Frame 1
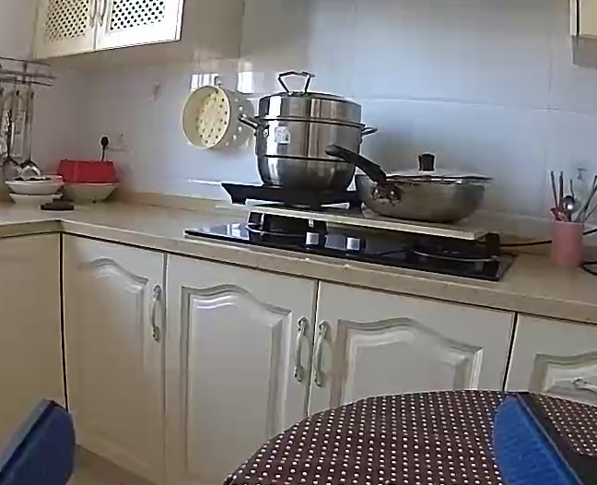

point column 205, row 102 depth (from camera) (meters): 1.97
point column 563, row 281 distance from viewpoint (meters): 1.10
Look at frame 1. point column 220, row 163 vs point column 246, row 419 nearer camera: point column 246, row 419
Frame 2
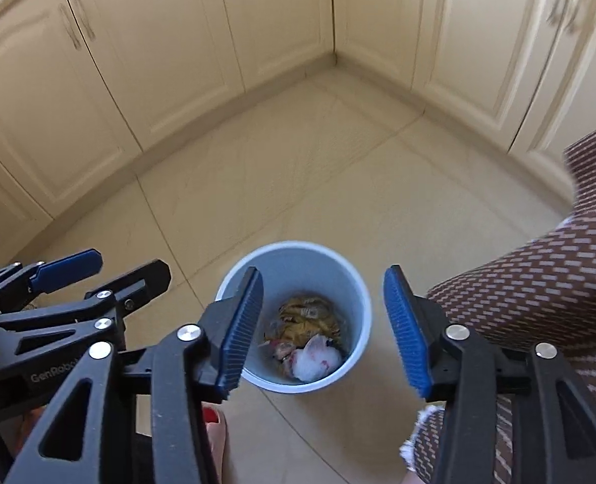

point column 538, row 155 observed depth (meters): 0.66
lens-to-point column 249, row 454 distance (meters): 0.60
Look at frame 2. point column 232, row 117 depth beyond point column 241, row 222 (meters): 0.17
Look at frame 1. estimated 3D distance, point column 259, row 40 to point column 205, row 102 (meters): 0.29
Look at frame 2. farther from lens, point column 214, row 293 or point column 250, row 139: point column 250, row 139
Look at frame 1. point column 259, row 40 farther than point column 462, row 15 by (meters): 0.35
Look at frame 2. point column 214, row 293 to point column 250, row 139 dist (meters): 0.58
